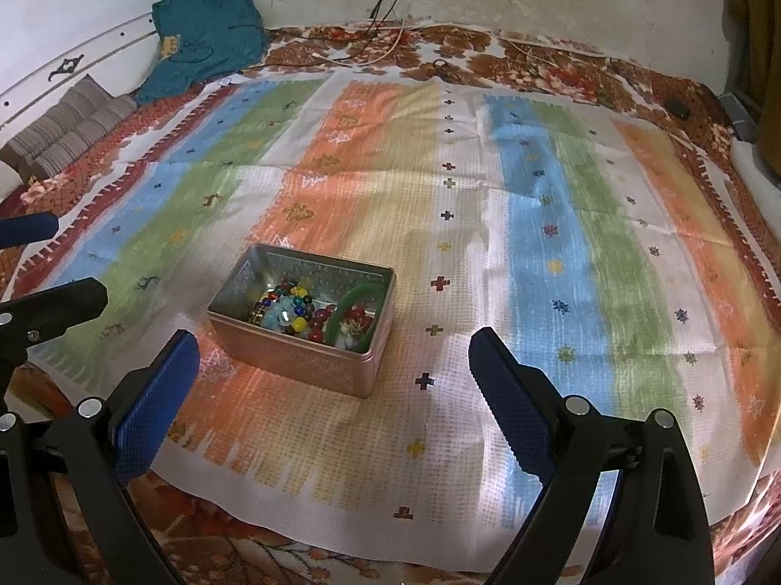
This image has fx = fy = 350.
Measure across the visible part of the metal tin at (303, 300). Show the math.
Actual size: about 11.3 cm
Edge pixels: (285, 375), (315, 254)
Size in the image = sqrt((315 - 285)^2 + (375 - 254)^2) = 125 px
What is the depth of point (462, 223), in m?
0.419
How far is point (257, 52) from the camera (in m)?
0.961
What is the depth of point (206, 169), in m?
0.551
